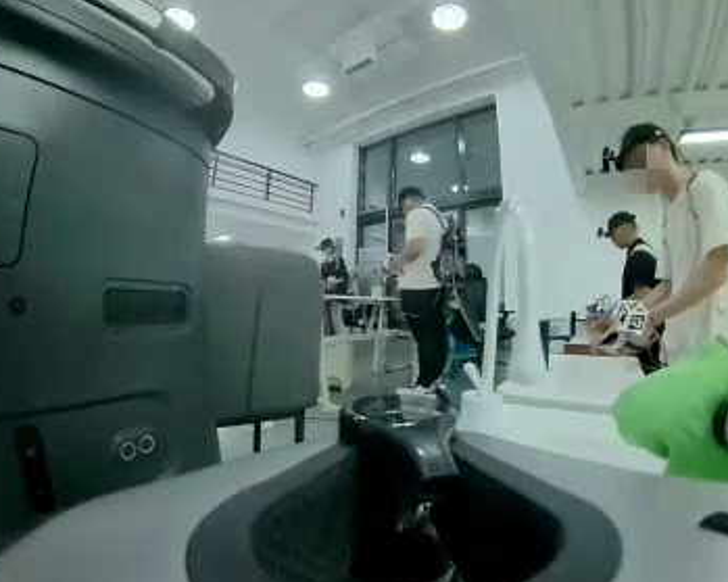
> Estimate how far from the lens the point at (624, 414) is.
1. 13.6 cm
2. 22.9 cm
1.
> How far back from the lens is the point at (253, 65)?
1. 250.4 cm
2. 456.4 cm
2.
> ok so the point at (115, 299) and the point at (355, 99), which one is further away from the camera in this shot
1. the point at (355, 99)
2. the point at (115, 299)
1.
